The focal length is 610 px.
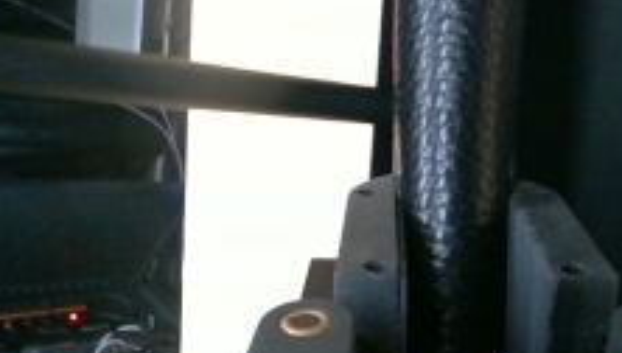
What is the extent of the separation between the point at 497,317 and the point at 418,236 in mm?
17

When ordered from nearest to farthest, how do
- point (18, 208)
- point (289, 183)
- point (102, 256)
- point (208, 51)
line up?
1. point (289, 183)
2. point (208, 51)
3. point (18, 208)
4. point (102, 256)

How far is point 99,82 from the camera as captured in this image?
5.56 inches

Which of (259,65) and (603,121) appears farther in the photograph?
(259,65)

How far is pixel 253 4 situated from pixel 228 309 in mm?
170

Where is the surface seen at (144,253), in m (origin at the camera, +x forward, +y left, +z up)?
(1.665, 0.433, -0.205)

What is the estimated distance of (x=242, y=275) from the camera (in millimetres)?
339

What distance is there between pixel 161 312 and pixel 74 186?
42.4 cm

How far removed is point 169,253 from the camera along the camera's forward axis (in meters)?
1.700

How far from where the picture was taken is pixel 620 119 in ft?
0.523

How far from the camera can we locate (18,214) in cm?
147.7

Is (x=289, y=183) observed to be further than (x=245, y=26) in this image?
No

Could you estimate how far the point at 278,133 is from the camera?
0.308 meters

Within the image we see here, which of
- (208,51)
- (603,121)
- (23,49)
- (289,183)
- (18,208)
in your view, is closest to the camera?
(23,49)

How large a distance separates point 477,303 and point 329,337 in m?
0.030

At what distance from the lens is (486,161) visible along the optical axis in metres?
0.091

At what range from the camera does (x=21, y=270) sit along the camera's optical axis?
1544 mm

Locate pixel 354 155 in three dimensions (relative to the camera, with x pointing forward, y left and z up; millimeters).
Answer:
(258, -19, 9)

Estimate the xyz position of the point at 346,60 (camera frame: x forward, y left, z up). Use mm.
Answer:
(262, -16, 50)

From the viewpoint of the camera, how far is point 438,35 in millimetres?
90

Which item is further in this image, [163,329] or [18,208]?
[163,329]

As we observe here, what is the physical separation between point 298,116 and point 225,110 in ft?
0.066

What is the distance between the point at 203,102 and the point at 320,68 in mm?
135
